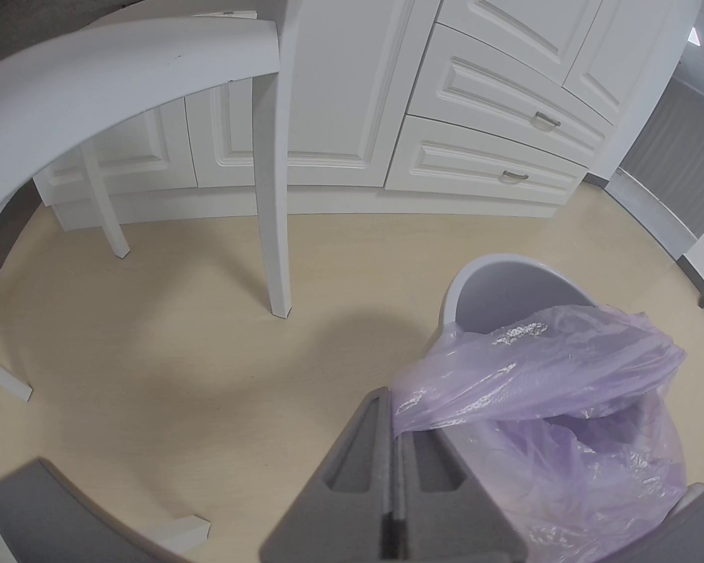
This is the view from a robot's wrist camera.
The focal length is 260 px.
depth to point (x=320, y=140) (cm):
45.5
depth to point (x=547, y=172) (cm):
62.5
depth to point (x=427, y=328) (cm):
45.2
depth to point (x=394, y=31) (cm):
30.7
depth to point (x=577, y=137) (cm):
52.2
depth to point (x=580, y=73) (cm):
36.2
